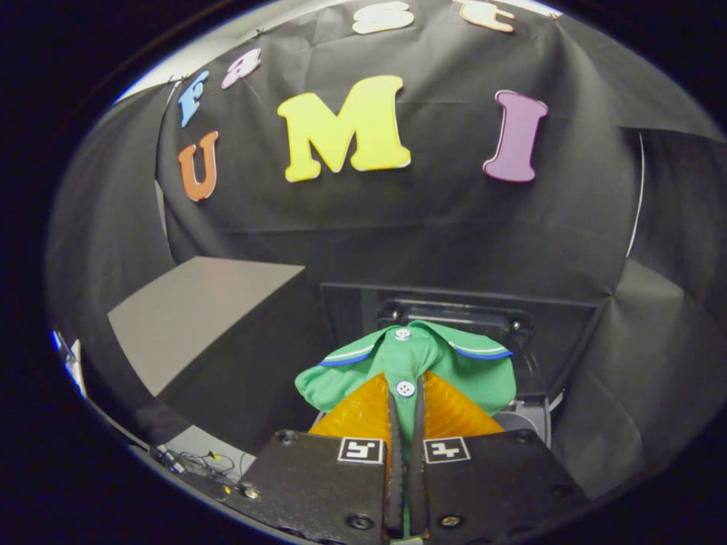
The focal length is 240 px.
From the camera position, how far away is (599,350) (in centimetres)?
39.5

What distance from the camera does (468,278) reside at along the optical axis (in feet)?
2.203

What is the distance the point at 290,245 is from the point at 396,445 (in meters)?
0.768

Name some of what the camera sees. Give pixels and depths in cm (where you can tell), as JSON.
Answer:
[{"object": "green polo shirt", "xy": [415, 361], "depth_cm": 13.1}, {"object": "dark washing machine", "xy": [561, 333]}]

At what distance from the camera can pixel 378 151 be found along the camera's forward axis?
0.529 m

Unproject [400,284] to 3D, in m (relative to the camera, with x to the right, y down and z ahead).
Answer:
(0.112, 0.044, 0.747)

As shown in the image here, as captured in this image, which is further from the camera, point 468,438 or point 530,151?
point 530,151

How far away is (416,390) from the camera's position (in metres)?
0.110

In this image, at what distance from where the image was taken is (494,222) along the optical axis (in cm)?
56.2

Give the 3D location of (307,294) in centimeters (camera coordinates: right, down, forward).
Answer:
(-9.9, 4.3, 41.4)

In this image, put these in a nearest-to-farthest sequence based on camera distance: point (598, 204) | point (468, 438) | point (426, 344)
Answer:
1. point (468, 438)
2. point (426, 344)
3. point (598, 204)

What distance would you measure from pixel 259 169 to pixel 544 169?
2.679 ft

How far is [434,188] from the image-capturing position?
559 millimetres

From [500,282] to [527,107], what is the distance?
586 mm

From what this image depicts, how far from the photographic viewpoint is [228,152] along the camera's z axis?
0.652 metres

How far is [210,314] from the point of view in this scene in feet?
0.884

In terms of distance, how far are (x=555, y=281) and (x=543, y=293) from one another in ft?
0.197

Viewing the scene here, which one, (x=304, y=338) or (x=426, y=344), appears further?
(x=304, y=338)
